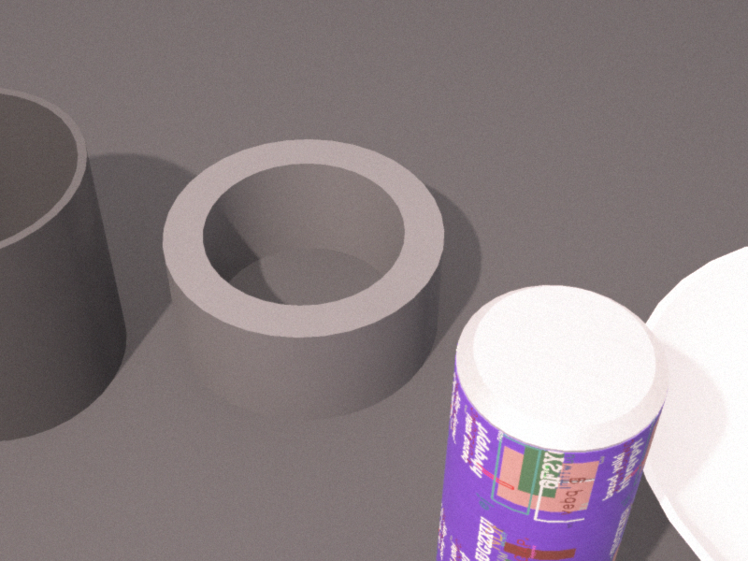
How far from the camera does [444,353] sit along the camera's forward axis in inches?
18.28

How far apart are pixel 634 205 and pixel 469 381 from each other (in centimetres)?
26.0

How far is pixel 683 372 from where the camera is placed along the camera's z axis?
1.404 ft

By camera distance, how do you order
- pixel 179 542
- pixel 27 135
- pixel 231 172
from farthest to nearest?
pixel 231 172 > pixel 27 135 > pixel 179 542

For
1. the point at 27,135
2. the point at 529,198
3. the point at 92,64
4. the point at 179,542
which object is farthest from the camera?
the point at 92,64

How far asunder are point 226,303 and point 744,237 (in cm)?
23.4

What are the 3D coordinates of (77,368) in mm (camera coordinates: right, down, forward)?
(-108, 32, 428)

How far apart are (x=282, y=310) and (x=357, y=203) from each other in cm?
7.9

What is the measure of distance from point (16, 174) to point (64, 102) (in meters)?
0.13

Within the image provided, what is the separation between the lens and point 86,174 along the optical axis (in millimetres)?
397

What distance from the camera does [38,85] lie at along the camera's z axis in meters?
0.58

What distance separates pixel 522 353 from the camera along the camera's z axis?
0.29 m

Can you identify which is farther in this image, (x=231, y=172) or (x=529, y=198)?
(x=529, y=198)

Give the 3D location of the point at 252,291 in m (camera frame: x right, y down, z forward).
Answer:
(-0.050, 0.004, 0.486)

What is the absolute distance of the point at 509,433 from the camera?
28.0cm

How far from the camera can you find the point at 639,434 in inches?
11.07

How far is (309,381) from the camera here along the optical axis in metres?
0.42

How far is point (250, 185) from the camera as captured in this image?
0.47 m

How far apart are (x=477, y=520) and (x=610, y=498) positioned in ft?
0.12

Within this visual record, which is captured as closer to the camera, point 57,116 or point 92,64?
point 57,116

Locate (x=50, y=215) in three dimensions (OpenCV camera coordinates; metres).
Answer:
(-0.105, -0.021, 0.380)

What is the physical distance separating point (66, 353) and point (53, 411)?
0.090 feet

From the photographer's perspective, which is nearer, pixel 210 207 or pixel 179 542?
pixel 179 542
